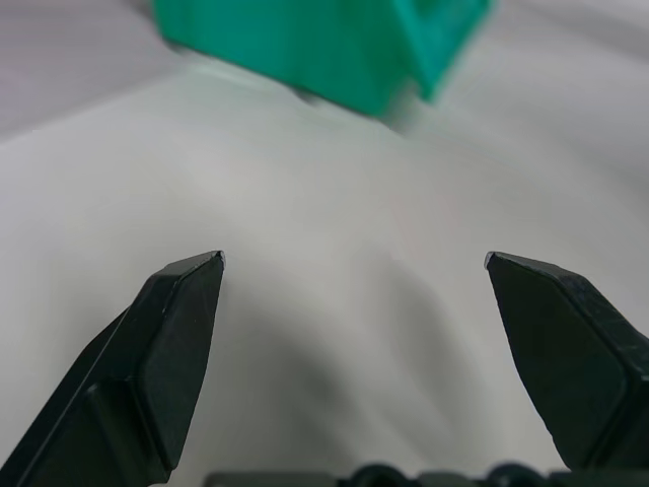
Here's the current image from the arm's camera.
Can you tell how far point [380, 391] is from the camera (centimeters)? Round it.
About 12 cm
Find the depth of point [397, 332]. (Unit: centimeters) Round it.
About 13 cm
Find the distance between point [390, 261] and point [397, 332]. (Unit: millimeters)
About 29 mm
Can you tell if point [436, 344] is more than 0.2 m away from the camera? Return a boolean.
False
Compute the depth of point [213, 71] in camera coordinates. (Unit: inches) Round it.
About 9 in
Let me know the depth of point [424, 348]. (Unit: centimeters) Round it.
About 13 cm
